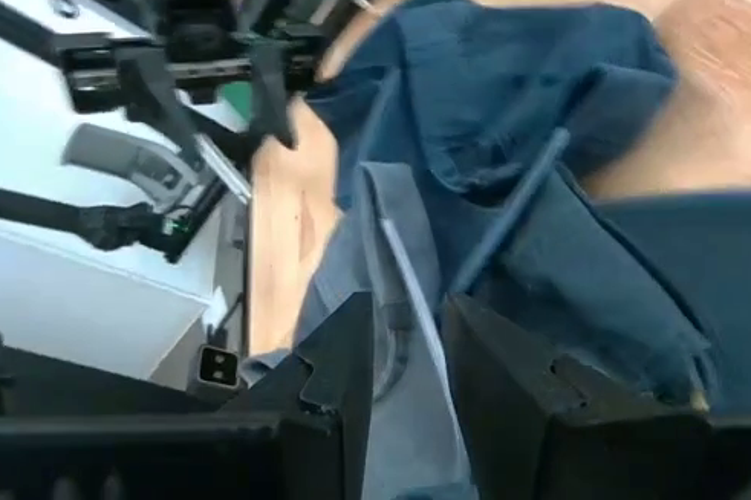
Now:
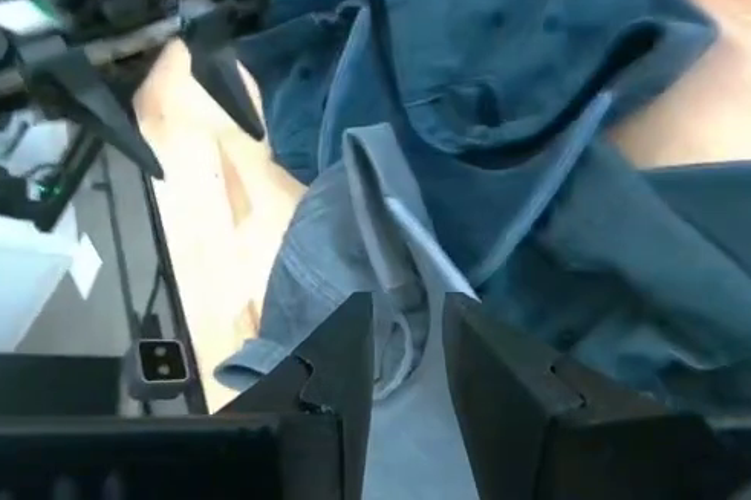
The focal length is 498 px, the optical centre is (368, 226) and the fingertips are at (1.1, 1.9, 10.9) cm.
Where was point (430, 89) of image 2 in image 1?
[449, 138]
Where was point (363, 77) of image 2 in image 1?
[392, 125]
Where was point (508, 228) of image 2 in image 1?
[477, 251]
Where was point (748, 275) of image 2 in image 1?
[671, 295]
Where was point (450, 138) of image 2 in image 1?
[459, 179]
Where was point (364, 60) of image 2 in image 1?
[395, 111]
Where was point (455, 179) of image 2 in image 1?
[461, 216]
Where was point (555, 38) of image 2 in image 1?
[551, 92]
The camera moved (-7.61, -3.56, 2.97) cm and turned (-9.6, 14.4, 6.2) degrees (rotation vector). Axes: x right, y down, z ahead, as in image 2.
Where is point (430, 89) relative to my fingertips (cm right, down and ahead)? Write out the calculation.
Match in image 1: (449, 138)
Lens distortion: small
Corrected for the turn = (449, 138) rotated by (9.6, -14.4, -6.2) degrees = (309, 47)
Disparity in x = 309 - 430 = -121 px
Pixels from centre = 309 - 368 = -59 px
Depth = (focal length * move right - pixels from centre * move ahead) / disparity = (498 * (-7.61) - (-59) * 2.97) / (-121) = (-3789.78 - (-175.23)) / (-121) = -3614.55 / (-121) = 29.9 cm
Right of the camera = (x - centre x) * depth / focal length = (430 - 368) * 29.9 / 498 = 3.7 cm
Down from the camera = (y - centre y) * depth / focal length = (89 - 226) * 29.9 / 498 = -8.2 cm
From the fingertips = (right, down, depth) - fingertips = (3.7, -8.2, 29.9) - (1.1, 1.9, 10.9) = (2.6, -10.1, 19.0) cm
Is that point where the fingertips would close? no
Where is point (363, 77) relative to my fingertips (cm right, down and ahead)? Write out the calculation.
Match in image 1: (392, 125)
Lens distortion: small
Corrected for the turn = (392, 125) rotated by (9.6, -14.4, -6.2) degrees = (246, 35)
Disparity in x = 246 - 363 = -117 px
Pixels from centre = 246 - 368 = -122 px
Depth = (focal length * move right - pixels from centre * move ahead) / disparity = (498 * (-7.61) - (-122) * 2.97) / (-117) = (-3789.78 - (-362.34)) / (-117) = -3427.44 / (-117) = 29.3 cm
Right of the camera = (x - centre x) * depth / focal length = (363 - 368) * 29.3 / 498 = -0.3 cm
Down from the camera = (y - centre y) * depth / focal length = (77 - 226) * 29.3 / 498 = -8.8 cm
From the fingertips = (right, down, depth) - fingertips = (-0.3, -8.8, 29.3) - (1.1, 1.9, 10.9) = (-1.4, -10.7, 18.4) cm
Is that point where the fingertips would close? no
